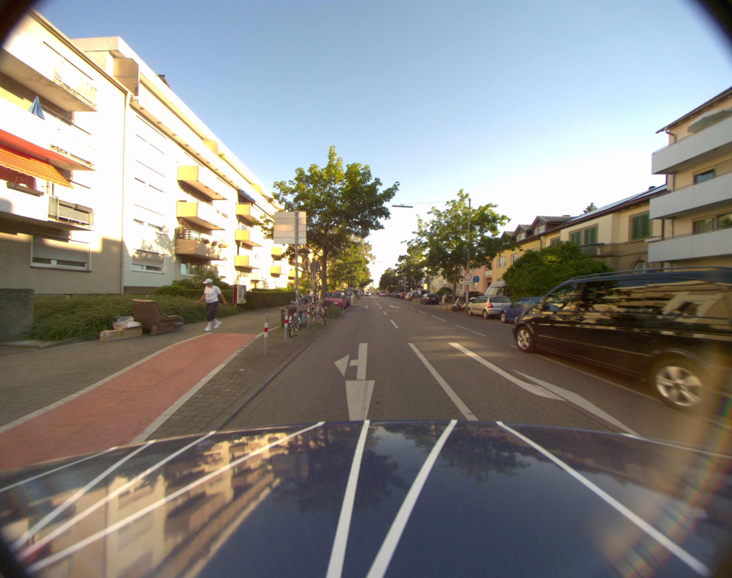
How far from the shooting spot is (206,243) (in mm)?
19635

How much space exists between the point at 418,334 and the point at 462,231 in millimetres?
16572

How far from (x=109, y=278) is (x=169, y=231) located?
5430 mm

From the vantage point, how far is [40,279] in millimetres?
11112

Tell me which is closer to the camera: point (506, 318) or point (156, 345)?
point (156, 345)

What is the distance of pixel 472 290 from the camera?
46.0 m

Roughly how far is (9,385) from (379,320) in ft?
38.5

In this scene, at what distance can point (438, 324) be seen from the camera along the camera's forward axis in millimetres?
12868

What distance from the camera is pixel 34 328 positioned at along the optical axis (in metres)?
6.23

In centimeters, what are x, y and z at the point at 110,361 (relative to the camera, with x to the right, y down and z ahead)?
(-530, 143, 531)

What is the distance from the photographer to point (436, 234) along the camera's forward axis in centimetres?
2414

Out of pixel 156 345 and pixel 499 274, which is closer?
pixel 156 345

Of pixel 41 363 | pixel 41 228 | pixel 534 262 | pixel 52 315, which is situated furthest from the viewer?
pixel 534 262

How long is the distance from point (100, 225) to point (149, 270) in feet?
13.5

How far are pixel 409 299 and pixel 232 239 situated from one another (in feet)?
98.3

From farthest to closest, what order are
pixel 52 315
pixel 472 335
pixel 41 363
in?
pixel 472 335 > pixel 52 315 > pixel 41 363

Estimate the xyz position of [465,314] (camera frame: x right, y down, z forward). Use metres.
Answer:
(7.54, 1.74, 19.68)

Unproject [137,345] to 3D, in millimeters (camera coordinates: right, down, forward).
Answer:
(-5941, 1372, 6637)

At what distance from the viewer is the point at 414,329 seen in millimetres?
10760

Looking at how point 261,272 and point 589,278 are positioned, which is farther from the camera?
point 261,272

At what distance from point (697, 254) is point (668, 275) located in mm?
3007

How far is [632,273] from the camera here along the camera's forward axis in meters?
18.4

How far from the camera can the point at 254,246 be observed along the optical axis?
30993 millimetres
